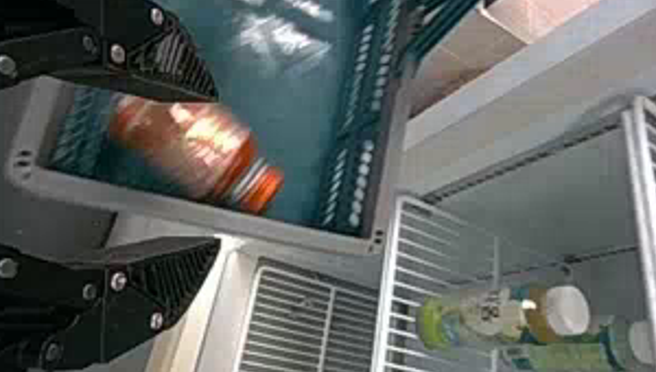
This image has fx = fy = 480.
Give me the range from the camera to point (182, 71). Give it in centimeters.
about 16.5 cm
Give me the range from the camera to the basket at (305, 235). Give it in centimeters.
about 26.3 cm
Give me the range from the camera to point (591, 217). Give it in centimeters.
about 54.0 cm
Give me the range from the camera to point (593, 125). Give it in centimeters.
about 38.9 cm
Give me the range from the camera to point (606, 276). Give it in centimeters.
about 62.1 cm
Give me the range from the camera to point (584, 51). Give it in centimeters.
about 31.8 cm
